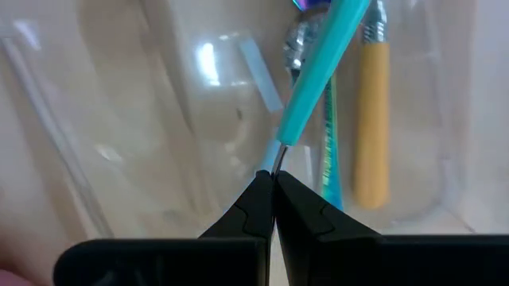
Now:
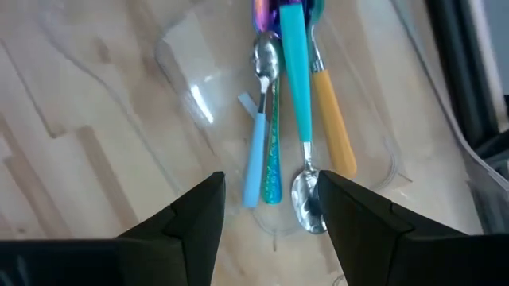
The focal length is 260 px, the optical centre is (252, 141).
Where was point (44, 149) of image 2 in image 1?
out of view
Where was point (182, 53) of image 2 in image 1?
out of view
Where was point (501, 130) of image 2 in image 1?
out of view
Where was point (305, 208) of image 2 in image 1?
hidden
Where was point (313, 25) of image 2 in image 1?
out of view
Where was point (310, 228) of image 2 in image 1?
hidden
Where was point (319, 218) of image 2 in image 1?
hidden
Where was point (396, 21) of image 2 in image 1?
out of view
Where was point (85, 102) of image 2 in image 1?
out of view
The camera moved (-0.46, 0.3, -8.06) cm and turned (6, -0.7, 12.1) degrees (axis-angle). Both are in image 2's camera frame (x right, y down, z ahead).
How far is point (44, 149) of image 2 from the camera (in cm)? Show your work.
Same point in image 1: out of view, so can't triangulate
Depth by eye ≈ 25.0 cm
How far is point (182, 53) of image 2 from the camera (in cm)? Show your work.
Same point in image 1: out of view, so can't triangulate
Depth by eye ≈ 23.0 cm
